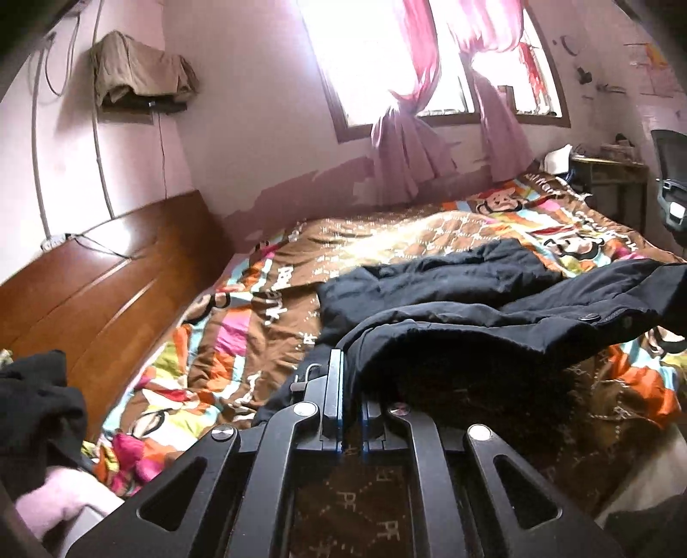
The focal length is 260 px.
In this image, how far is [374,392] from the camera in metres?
0.09

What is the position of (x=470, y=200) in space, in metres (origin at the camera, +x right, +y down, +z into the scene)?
(0.670, -0.474, 1.233)

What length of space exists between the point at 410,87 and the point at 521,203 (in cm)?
87.5

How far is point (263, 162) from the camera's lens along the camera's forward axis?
131.9cm

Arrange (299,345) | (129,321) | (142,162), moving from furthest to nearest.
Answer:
1. (142,162)
2. (129,321)
3. (299,345)

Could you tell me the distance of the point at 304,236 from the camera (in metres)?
1.13

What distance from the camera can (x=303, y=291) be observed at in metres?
0.74

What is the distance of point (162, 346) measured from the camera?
682 mm

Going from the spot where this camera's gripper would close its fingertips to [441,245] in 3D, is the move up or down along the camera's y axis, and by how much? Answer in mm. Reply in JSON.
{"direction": "up", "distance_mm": 173}

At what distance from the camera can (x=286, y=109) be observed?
1.19 meters

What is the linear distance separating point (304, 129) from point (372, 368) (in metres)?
1.49

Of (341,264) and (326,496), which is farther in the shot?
(341,264)

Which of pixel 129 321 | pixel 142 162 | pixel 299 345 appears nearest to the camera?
pixel 299 345

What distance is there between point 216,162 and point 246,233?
488 millimetres

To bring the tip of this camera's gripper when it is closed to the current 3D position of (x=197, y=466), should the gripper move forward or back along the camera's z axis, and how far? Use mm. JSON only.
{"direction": "back", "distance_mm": 81}

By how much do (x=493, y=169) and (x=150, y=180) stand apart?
185.9 centimetres

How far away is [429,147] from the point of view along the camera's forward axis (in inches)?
48.98

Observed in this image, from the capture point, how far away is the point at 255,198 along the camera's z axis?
1.41 m

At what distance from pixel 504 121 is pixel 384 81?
75.2 centimetres

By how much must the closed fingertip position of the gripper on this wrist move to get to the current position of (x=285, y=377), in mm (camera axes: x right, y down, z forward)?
(-108, 125, 324)

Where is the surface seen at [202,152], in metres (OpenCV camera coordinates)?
(-0.848, -0.816, 1.248)

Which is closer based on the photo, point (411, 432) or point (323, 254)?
point (411, 432)

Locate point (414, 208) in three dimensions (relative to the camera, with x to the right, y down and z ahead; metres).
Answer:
(0.357, -0.417, 1.277)

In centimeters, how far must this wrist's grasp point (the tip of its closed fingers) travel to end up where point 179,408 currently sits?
54.4

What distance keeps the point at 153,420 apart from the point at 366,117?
158.5 centimetres

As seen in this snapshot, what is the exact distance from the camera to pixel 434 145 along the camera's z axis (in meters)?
1.24

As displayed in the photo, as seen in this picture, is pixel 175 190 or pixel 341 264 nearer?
pixel 341 264
